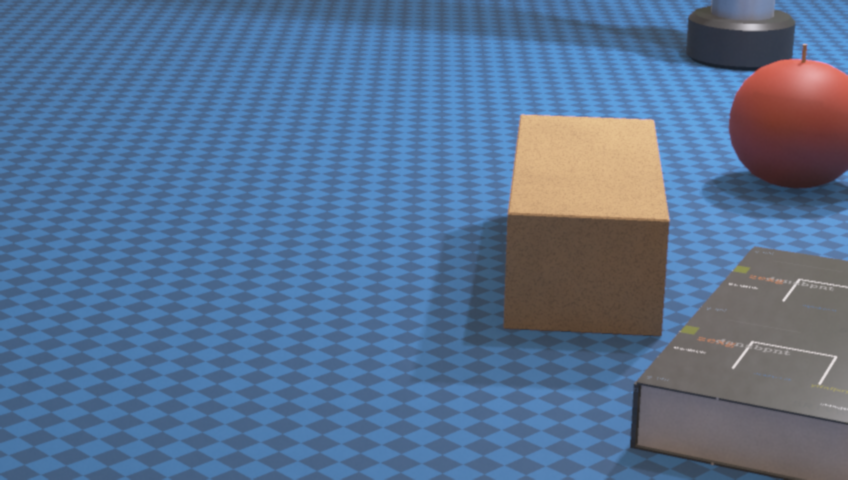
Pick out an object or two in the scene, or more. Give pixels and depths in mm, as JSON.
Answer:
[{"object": "box", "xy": [586, 227], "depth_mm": 764}]

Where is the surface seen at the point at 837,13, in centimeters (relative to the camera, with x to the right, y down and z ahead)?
(35.4, -19.4, 148.4)

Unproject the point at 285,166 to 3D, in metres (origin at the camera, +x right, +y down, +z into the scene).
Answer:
(-0.082, -0.043, 1.020)

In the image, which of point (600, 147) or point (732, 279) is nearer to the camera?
point (732, 279)

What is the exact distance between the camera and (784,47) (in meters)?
1.276

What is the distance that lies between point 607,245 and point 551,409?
97 millimetres

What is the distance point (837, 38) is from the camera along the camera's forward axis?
1.388 m

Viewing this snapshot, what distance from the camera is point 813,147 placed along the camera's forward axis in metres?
0.958

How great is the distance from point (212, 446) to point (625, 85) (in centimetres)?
63.3

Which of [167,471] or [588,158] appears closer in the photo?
[167,471]

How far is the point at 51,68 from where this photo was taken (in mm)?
1242

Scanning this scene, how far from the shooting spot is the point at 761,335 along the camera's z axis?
0.707 meters

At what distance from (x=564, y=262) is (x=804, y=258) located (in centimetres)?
11.6

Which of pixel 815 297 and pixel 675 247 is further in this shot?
pixel 675 247

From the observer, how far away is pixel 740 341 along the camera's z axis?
0.701m

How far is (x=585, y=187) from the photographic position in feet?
2.634

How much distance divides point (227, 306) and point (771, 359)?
10.19 inches

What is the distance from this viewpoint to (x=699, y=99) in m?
1.191
